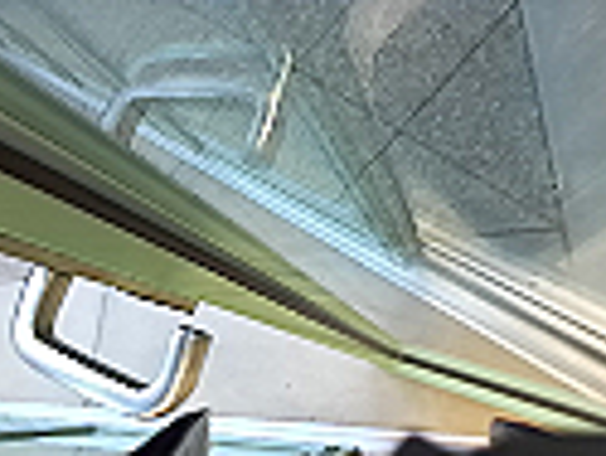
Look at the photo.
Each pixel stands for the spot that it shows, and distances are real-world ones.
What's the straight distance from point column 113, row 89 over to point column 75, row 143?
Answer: ~15.1cm
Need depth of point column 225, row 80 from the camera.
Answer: ~35.2cm
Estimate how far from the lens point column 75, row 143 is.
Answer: ~17.8cm
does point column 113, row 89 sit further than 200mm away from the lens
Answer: yes
